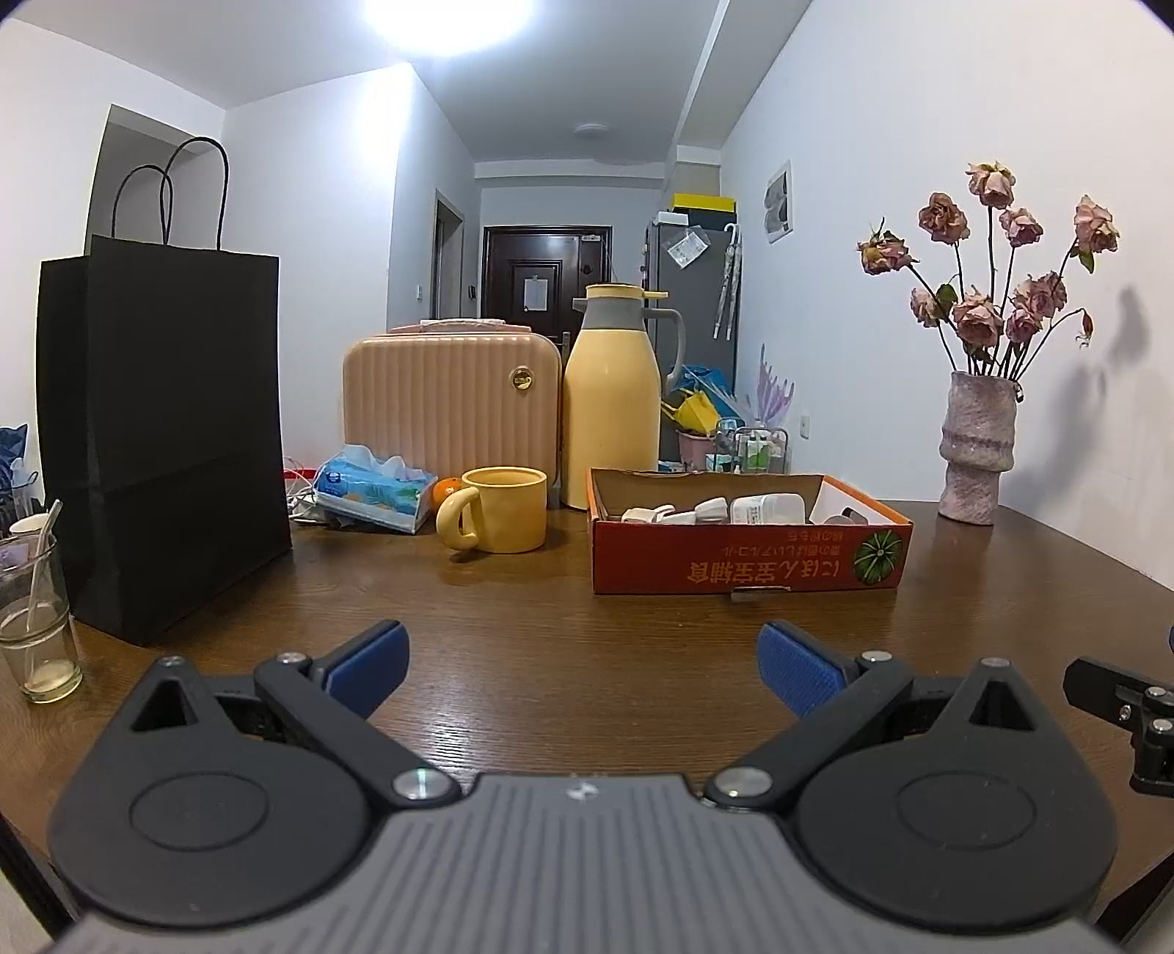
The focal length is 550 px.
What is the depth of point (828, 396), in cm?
186.8
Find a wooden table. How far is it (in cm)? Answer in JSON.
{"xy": [557, 661], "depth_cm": 38.7}
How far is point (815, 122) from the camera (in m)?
1.71
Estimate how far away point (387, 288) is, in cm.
272.5
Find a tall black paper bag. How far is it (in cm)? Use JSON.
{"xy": [166, 440], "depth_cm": 36.4}
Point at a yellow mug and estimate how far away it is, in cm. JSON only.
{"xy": [497, 517], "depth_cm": 58.0}
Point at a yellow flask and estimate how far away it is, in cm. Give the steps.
Location: (613, 403)
Endpoints: (562, 390), (661, 406)
Span in the image = √((661 − 562)² + (406 − 390)²) = 100 px
True span ≈ 14.0 cm
Depth = focal length × true span ÷ span in the image = 550 × 14.0 ÷ 100 = 77.0 cm
